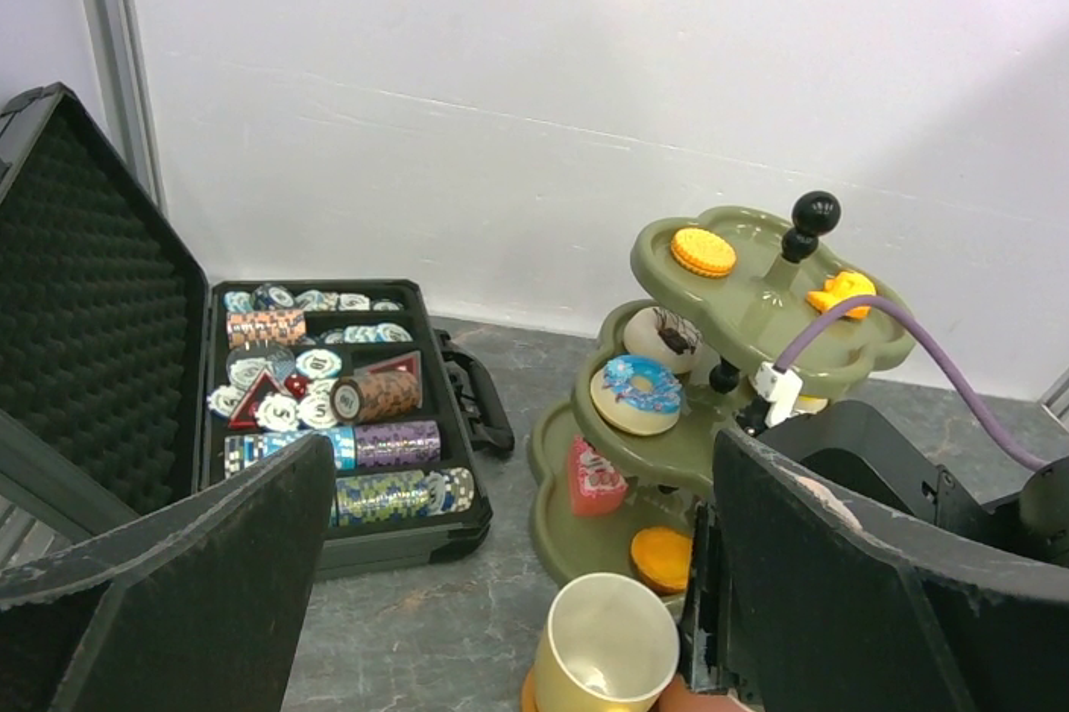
Operator: If detections are sorted by top-left-origin y in descending order, which comes first, the blue donut or the yellow mug?
Robot: The yellow mug
Operator: Zoomed in at the top of this image and scrolling down, which of the blue donut or the yellow mug comes into view first?
Robot: The blue donut
